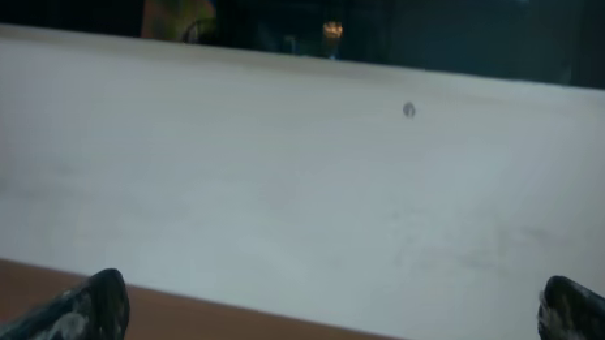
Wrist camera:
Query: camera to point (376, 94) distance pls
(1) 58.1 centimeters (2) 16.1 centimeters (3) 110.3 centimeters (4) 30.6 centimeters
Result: (1) 58.1 centimeters
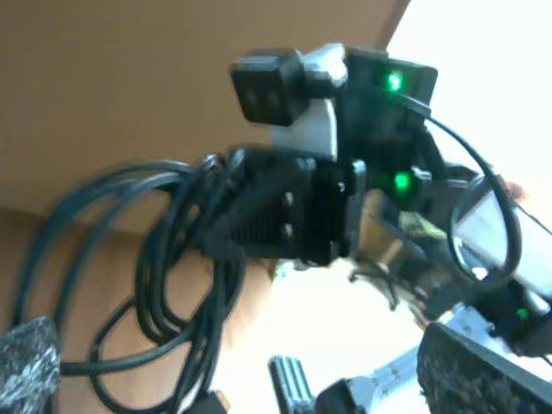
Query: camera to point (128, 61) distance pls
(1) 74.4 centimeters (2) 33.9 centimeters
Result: (1) 74.4 centimeters
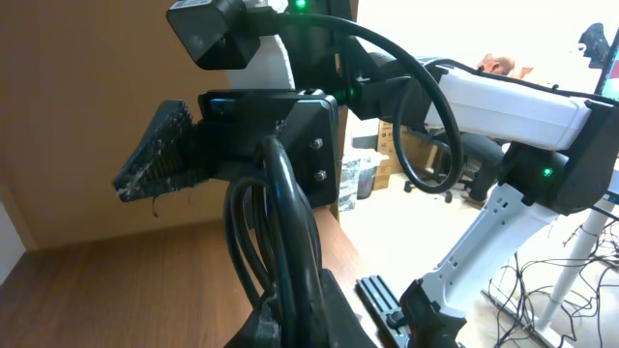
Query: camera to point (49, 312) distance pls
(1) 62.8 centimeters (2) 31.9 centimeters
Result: (1) 62.8 centimeters
